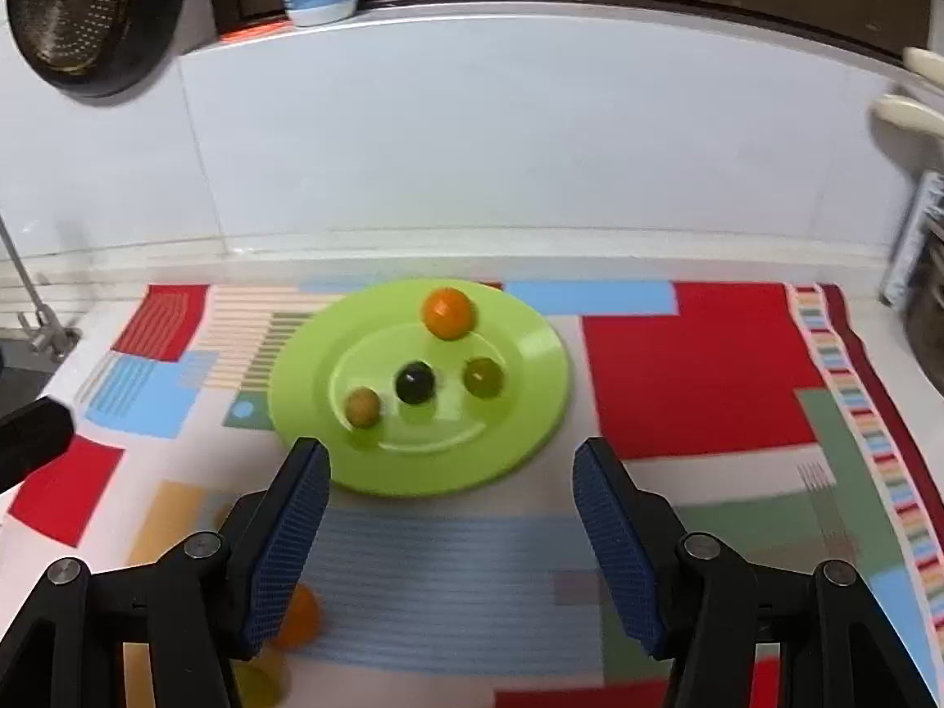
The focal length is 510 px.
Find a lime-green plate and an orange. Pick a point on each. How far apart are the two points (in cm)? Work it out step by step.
Lime-green plate: pixel (455, 441), depth ~ 32.7 cm
Orange: pixel (446, 311), depth ~ 39.0 cm
Gap across the image ~ 8.6 cm
Depth gap = 39.0 - 32.7 = 6.3 cm
Distance = sqrt(gap across the image**2 + depth gap**2) = sqrt(8.6**2 + 6.3**2) = 10.7 cm
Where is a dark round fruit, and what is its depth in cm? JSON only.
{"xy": [414, 385], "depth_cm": 34.5}
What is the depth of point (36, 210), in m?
0.448
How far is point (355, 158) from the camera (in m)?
0.406
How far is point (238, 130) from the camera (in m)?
0.392
